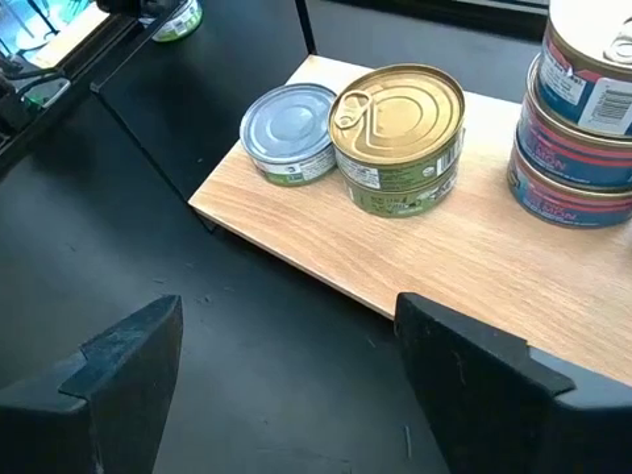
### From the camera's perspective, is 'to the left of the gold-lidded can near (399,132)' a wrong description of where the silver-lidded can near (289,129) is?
no

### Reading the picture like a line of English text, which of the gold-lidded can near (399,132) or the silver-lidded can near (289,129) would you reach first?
the silver-lidded can

